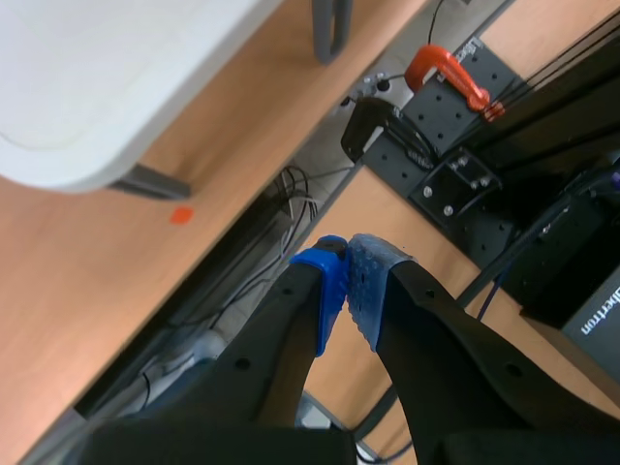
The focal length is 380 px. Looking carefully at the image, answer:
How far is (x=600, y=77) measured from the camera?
0.21 meters

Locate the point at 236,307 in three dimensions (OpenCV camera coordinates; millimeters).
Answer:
(-234, 209, 1174)

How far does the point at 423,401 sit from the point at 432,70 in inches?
17.08

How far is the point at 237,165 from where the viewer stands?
451 millimetres

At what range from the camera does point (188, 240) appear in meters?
0.46

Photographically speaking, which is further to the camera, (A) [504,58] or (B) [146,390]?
(B) [146,390]

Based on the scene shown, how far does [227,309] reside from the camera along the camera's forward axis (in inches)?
46.19

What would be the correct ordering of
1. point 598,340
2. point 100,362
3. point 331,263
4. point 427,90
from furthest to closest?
point 100,362 > point 427,90 > point 598,340 > point 331,263

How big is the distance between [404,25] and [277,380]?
492mm

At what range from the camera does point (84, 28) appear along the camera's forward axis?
0.737ft

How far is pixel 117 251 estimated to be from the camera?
45.7cm

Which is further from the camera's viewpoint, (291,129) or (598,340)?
(291,129)

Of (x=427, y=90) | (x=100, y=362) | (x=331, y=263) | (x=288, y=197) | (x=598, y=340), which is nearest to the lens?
(x=331, y=263)

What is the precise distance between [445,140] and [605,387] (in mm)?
315

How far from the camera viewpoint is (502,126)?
300 millimetres

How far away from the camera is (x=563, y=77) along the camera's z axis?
22.4 centimetres

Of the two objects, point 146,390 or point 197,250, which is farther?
point 146,390

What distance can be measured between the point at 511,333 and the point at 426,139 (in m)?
0.24

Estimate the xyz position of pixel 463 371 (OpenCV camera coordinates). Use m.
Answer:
(0.028, 0.025, 0.071)

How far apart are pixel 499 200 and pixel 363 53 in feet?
0.76

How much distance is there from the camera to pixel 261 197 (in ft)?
2.05

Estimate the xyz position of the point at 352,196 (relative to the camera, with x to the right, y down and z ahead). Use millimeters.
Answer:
(45, -50, 438)

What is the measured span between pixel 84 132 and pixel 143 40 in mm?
65
